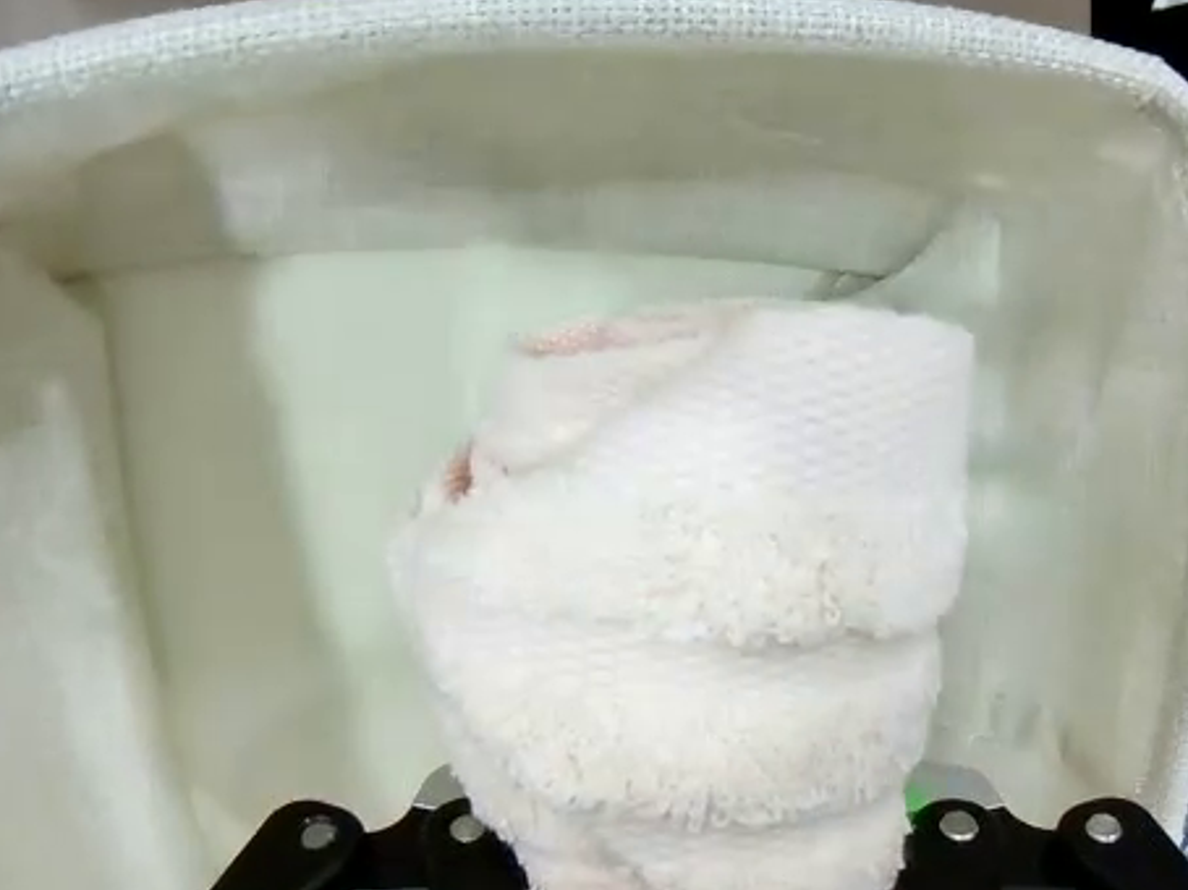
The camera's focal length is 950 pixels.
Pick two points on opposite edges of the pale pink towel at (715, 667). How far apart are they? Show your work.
Real span ≈ 5.9 cm
Opposite edges: (417, 652), (940, 680)
Span in pixels = √((940 - 417)² + (680 - 652)²) = 524 px
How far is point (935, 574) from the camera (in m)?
0.100
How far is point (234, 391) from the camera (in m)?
0.191
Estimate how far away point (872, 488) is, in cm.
9.4
